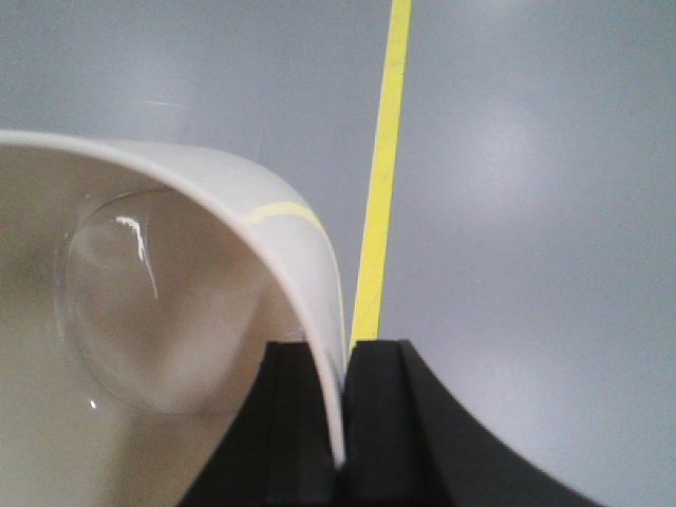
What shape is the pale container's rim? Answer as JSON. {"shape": "round"}
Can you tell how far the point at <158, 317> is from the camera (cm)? 19.7cm.
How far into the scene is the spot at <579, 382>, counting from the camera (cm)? 105.3cm.
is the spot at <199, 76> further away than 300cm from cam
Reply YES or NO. NO.
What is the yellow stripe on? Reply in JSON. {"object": "yellow stripe", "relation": "on", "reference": "grey surface"}
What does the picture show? A close view of a pale, round, open container held by or next to a dark gripper, above a grey surface with a yellow stripe.
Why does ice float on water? Ice floats because it is less dense than liquid water.
